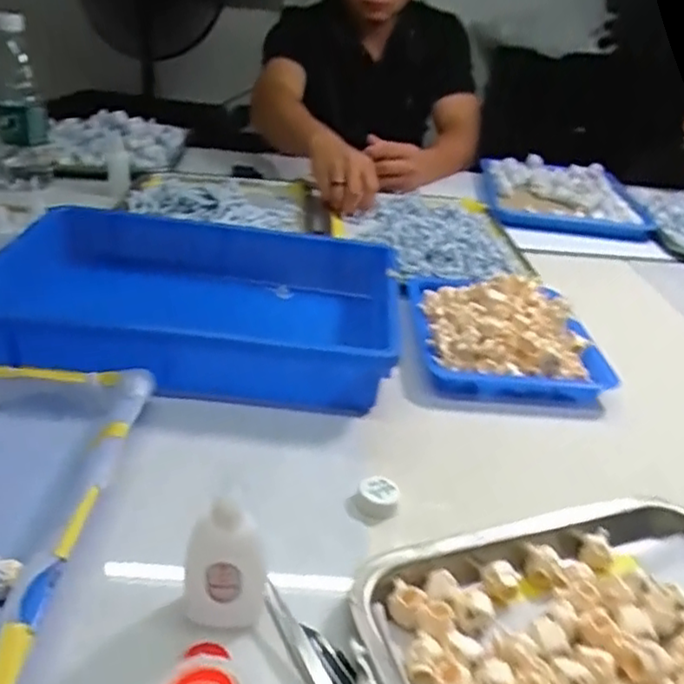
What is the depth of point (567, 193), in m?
1.14
